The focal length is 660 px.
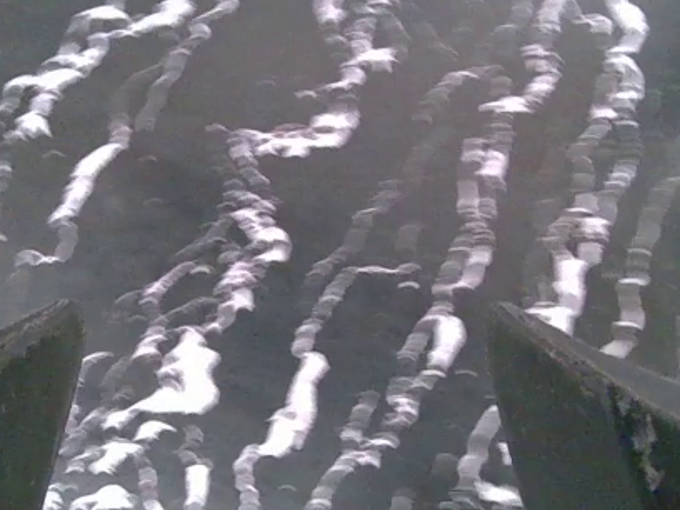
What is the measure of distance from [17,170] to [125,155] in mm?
53

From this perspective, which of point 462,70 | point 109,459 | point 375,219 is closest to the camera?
point 109,459

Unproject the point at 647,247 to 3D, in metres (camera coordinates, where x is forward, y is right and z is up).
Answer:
(0.374, 0.169, 0.004)

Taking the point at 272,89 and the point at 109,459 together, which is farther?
the point at 272,89

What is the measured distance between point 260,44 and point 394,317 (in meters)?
0.16

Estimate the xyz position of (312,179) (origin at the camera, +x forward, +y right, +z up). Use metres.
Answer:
(0.340, -0.015, 0.040)

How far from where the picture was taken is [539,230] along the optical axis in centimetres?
36.2

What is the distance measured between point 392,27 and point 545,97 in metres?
0.10

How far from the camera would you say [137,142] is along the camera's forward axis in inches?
12.75

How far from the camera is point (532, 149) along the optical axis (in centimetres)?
37.2

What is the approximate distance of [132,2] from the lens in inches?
13.36

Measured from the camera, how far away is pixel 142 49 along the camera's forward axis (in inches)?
13.19

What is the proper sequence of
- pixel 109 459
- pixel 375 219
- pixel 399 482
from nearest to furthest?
pixel 109 459 → pixel 399 482 → pixel 375 219

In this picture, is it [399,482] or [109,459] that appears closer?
[109,459]

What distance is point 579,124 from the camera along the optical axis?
38.2cm

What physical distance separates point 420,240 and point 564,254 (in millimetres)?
81

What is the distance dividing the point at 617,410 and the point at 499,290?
25.9cm

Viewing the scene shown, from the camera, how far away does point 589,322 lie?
35.7 cm

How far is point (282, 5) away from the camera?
0.36 meters

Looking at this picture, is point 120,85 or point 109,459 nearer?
point 109,459

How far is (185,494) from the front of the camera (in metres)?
0.29

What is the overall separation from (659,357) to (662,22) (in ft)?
0.68

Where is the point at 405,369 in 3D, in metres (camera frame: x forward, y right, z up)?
(0.329, 0.032, -0.056)
